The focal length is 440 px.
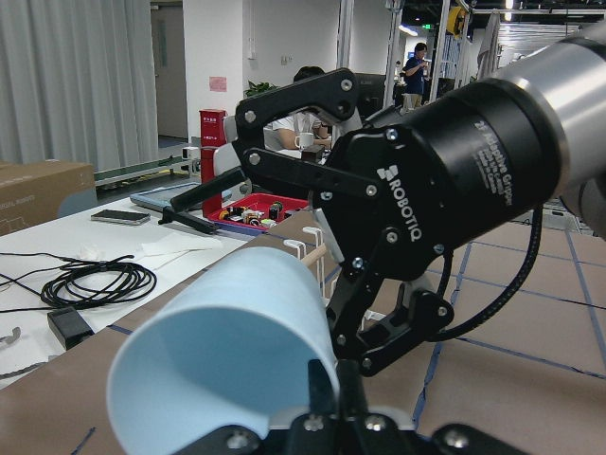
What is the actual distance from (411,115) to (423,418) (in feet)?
1.455

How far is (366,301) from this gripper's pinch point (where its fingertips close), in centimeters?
6.6

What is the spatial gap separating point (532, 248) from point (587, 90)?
9.8 cm

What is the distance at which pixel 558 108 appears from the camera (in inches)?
8.06

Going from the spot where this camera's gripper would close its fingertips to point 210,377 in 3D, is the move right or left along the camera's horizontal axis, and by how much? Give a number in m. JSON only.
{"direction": "left", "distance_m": 0.053}

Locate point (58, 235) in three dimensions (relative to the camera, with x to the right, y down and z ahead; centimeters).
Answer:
(-68.9, 1.7, 122.3)

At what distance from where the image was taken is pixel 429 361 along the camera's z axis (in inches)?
25.71

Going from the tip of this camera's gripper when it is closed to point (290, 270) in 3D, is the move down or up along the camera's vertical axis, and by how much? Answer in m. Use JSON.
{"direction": "up", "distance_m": 0.040}

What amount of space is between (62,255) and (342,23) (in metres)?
1.023

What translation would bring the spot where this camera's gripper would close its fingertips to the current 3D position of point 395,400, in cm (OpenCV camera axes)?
(10.4, 16.5, 41.0)

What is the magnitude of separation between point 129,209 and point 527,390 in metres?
1.265

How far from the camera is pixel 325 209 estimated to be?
0.213m

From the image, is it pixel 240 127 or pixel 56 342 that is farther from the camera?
pixel 56 342

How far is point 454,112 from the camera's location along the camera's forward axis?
212 mm

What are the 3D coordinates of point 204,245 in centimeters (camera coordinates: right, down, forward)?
(-27.4, 4.5, 120.0)

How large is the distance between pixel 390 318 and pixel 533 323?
640 mm

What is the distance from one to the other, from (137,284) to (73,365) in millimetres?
377

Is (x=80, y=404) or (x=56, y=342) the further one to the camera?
(x=56, y=342)

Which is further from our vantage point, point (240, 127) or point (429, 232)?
point (429, 232)

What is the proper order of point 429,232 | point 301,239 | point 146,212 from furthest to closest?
1. point 146,212
2. point 301,239
3. point 429,232

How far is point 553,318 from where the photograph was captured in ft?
2.584

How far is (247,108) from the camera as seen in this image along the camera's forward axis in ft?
0.648

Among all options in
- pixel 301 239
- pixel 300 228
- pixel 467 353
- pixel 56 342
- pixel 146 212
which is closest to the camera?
pixel 467 353

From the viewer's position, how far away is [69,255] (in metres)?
1.106

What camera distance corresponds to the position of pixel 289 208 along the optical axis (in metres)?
1.480

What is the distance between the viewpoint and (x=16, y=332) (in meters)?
0.777

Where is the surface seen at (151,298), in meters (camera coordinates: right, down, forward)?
(-0.325, 0.146, 0.932)
